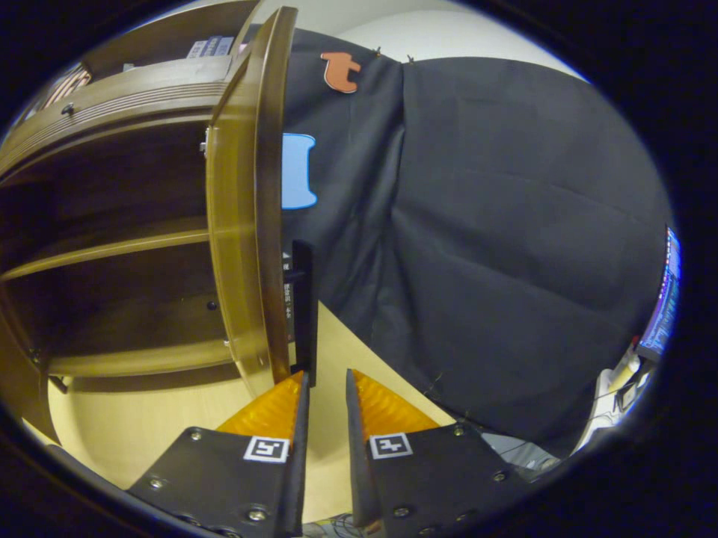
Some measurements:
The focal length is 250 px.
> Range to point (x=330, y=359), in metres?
Around 0.553 m
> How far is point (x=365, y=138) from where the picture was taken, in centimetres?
Around 80.2 cm
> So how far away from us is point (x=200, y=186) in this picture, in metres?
Around 0.445 m
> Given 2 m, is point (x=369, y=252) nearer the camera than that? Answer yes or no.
Yes
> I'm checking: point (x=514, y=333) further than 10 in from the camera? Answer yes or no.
Yes
